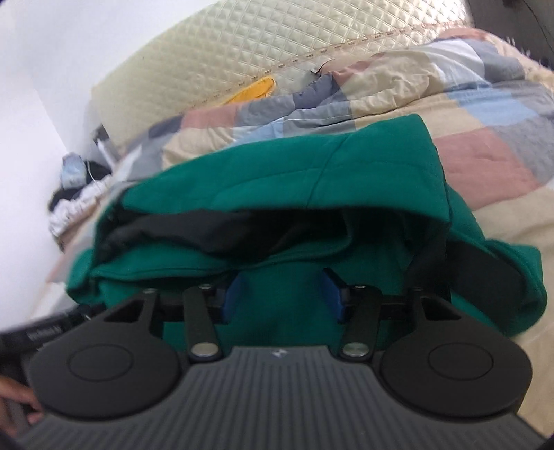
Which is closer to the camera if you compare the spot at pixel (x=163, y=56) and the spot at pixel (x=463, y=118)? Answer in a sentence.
Pretty sure it's the spot at pixel (x=463, y=118).
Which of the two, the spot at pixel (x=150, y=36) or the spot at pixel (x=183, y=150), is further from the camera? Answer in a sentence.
That's the spot at pixel (x=150, y=36).
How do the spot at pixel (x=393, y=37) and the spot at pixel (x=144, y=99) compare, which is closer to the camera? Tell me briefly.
Closer: the spot at pixel (x=393, y=37)
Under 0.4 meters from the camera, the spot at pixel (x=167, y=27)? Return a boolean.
False
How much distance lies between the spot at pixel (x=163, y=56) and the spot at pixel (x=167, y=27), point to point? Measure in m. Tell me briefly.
Somewhere around 0.172 meters.
